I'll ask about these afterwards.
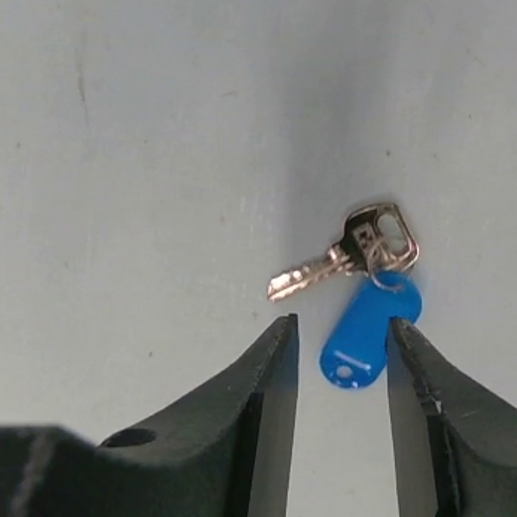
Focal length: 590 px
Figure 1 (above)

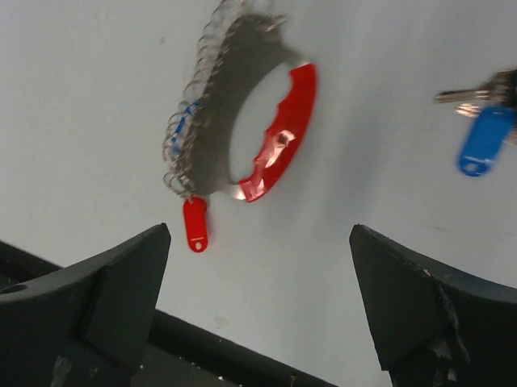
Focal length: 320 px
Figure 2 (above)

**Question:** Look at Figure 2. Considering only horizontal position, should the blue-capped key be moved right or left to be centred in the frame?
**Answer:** Left

